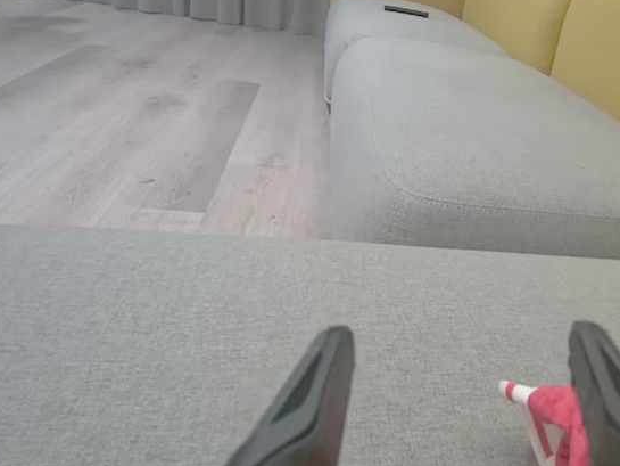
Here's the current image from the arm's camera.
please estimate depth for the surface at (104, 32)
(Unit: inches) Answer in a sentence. The surface at (104, 32) sits 115.6 inches from the camera.
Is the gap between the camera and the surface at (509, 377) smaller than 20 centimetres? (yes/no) No
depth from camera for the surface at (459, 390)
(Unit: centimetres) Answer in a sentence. The camera is separated from the surface at (459, 390) by 26.5 centimetres.
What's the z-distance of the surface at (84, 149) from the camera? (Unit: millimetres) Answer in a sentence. Looking through the camera, the surface at (84, 149) is about 1582 millimetres away.
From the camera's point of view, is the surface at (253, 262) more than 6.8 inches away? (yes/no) Yes
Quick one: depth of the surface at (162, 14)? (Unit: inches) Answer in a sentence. The surface at (162, 14) is at a depth of 144.2 inches.
